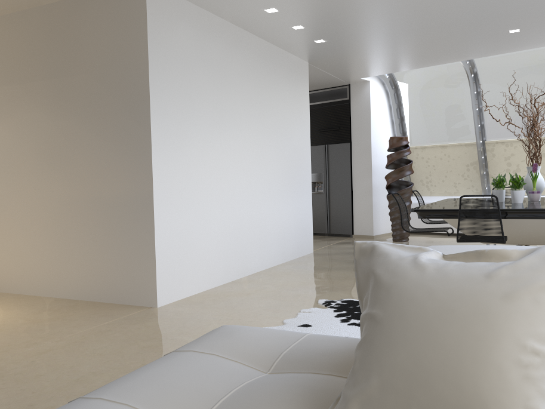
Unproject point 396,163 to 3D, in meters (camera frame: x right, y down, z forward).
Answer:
(2.20, -0.74, 9.47)

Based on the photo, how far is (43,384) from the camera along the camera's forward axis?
2938 mm

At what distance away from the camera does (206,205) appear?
547 cm

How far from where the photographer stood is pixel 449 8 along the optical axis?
5.68 meters

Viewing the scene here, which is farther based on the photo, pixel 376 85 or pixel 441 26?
pixel 376 85

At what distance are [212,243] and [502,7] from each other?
401 centimetres

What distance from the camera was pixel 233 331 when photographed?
211 cm

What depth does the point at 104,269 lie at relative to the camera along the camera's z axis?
16.4ft

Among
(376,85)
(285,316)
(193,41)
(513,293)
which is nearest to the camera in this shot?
(513,293)

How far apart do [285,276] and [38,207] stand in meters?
2.77

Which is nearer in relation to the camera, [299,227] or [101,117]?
[101,117]

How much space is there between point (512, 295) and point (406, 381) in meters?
0.27

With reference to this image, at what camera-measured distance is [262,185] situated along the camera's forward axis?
663 centimetres

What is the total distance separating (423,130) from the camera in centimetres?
1031

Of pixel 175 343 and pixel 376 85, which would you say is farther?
pixel 376 85

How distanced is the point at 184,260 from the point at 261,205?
1.74 metres

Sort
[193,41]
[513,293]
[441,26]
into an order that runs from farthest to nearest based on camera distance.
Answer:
[441,26] > [193,41] > [513,293]

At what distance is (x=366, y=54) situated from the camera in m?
7.62

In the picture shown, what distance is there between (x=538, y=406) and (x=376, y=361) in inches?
12.2

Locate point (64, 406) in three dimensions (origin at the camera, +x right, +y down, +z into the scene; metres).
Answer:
(-0.58, 0.56, 1.47)

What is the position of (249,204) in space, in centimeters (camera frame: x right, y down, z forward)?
(-27, 0, 631)

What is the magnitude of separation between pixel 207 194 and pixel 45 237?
1677mm

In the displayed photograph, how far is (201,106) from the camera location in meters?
5.39
